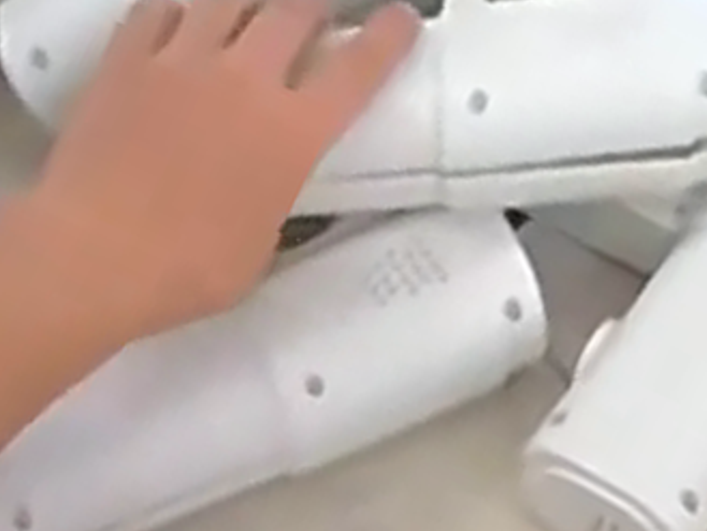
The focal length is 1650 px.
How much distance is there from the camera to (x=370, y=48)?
560 millimetres

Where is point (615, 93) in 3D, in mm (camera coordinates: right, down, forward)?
(88, -58, 552)

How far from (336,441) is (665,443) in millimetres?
113

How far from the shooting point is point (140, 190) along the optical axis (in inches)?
19.28

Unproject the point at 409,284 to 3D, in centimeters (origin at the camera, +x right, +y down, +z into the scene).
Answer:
(1.9, 0.7, 57.3)

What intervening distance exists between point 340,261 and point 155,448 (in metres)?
0.094

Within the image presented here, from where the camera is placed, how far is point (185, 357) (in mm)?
567

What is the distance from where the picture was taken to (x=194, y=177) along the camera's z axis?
19.55 inches

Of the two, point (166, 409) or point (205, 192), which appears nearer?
point (205, 192)

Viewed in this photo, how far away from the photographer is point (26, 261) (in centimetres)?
47.3

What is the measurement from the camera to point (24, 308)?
0.468 meters

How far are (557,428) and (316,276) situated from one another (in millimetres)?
102

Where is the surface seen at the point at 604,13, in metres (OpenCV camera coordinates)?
(0.089, -0.089, 0.579)

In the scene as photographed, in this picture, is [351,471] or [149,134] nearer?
[149,134]

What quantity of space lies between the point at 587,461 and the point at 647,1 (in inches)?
6.51

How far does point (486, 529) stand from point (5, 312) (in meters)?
0.200

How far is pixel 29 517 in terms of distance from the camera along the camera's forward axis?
1.781 ft

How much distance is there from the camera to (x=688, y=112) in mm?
551

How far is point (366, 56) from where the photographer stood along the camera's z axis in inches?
21.98
